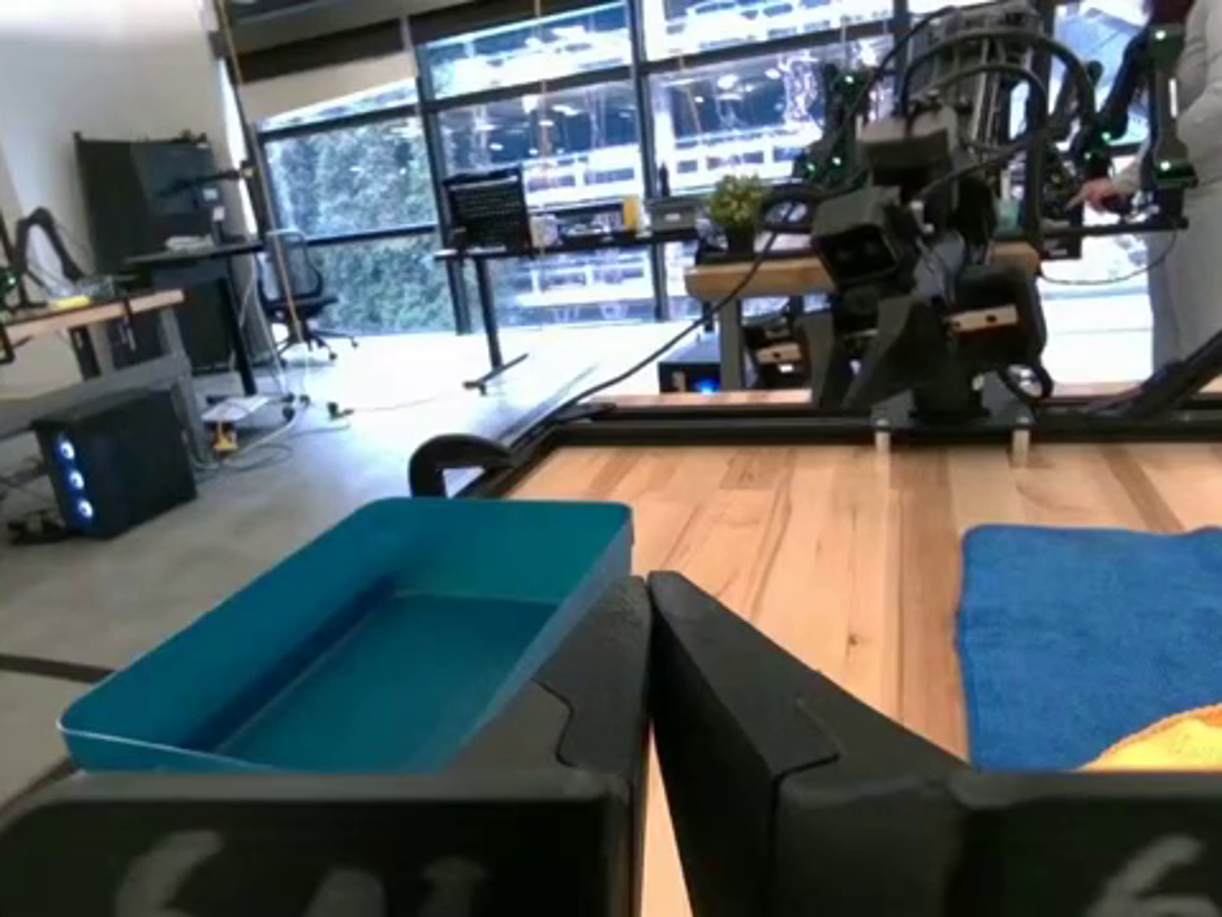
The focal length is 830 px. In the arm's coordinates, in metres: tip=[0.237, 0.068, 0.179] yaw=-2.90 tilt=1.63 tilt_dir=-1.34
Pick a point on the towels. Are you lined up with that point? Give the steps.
Towels: at (1131, 638)
Spot straight below the gripper: below the picture
Error right in the picture: about 0.253 m
Error up in the picture: about 0.266 m
Picture right, in the arm's axes = (cos(yaw), sin(yaw)) = (cos(-2.90), sin(-2.90)) = (-0.971, -0.239)
Picture up, in the arm's axes = (-sin(yaw), cos(yaw)) = (0.239, -0.971)
Move = error right * picture right + error up * picture up = 0.253 * (-0.971, -0.239) + 0.266 * (0.239, -0.971) = (-0.182, -0.319) m
Goal = tip + move = (0.237, 0.068) + (-0.182, -0.319) = (0.055, -0.251) m
Length of the move = sqrt((-0.182)^2 + (-0.319)^2) = 0.367 m
Lined up (within 0.02 m)? 0.367 >= 0.02, so no
